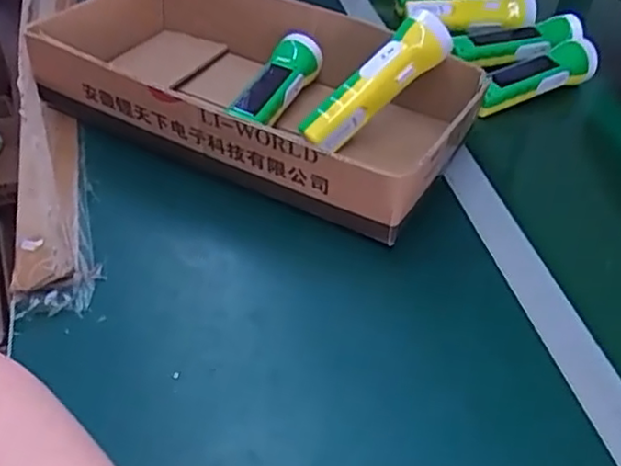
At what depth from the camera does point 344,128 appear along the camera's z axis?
0.63m

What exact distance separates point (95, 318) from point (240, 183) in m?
0.18

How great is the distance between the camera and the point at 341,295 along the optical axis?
0.53 metres

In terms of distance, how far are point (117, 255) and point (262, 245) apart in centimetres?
12.5

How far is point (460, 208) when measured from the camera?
612 millimetres

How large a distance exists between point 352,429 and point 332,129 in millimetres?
300

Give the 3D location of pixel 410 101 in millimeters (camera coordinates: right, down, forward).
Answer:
(107, -139, 698)

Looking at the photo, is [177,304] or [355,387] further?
[177,304]

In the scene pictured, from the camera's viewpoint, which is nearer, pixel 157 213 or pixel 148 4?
pixel 157 213

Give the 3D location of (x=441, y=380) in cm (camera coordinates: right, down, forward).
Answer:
(9.6, 10.9, 46.9)

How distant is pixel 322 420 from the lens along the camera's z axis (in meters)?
0.45

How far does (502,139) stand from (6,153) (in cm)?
94.9

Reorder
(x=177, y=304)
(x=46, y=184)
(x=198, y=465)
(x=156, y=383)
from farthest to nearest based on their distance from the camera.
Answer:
(x=46, y=184) > (x=177, y=304) > (x=156, y=383) > (x=198, y=465)

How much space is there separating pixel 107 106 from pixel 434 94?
1.080ft

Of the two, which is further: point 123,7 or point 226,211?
point 123,7

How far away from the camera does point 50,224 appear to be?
0.54 meters

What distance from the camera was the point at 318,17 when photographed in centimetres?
70.8

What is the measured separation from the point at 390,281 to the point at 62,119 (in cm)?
38.1

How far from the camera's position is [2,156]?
1265 millimetres

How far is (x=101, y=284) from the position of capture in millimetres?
530

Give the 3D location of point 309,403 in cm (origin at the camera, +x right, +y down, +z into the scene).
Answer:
(-0.1, 12.2, 45.6)

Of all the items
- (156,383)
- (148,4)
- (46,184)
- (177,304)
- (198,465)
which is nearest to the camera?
(198,465)

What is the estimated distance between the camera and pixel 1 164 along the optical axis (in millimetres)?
1256
